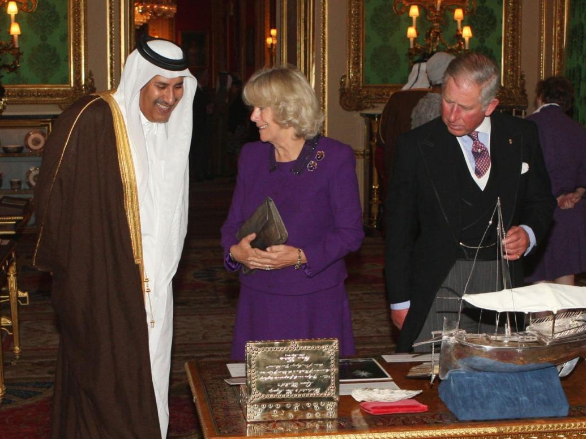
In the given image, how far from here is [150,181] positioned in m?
3.27

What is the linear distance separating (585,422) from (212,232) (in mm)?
8147

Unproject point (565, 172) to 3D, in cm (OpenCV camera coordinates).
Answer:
(173, -30, 557)

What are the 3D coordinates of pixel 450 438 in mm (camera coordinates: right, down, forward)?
(420, 583, 2331)

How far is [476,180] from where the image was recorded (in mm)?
3150

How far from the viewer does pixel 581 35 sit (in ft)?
33.7

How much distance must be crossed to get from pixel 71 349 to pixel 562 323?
1.67 meters

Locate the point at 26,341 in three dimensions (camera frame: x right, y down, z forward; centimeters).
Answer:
(-181, 83, 599)

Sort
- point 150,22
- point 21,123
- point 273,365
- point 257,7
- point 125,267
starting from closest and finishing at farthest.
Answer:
1. point 273,365
2. point 125,267
3. point 21,123
4. point 257,7
5. point 150,22

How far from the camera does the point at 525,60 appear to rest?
1124cm

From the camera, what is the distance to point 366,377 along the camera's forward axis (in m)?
2.70

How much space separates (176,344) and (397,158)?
3.12m

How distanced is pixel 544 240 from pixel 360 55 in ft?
19.0

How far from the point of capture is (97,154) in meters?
3.02

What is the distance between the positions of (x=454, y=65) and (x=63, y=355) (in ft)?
5.65

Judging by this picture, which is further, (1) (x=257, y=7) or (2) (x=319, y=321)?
(1) (x=257, y=7)

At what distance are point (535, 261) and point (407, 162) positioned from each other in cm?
276

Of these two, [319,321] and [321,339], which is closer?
[321,339]

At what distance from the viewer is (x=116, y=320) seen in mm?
3042

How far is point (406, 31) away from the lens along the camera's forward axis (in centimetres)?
1083

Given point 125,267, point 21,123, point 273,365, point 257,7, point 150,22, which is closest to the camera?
point 273,365

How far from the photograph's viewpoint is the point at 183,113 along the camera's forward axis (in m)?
3.39

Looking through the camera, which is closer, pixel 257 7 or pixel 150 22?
pixel 257 7
